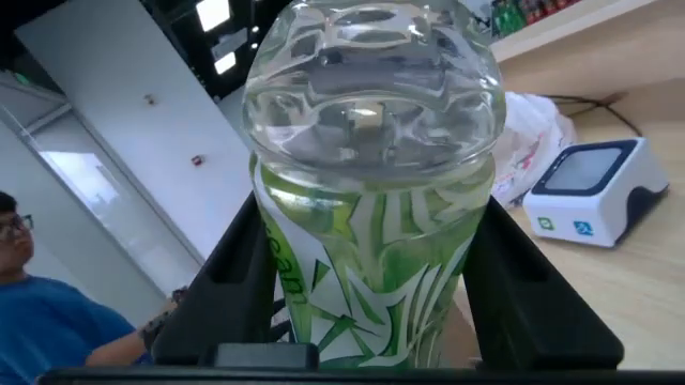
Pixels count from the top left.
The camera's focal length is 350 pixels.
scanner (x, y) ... 594,193
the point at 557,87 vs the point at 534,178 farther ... The point at 557,87.
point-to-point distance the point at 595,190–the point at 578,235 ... 5.6 centimetres.
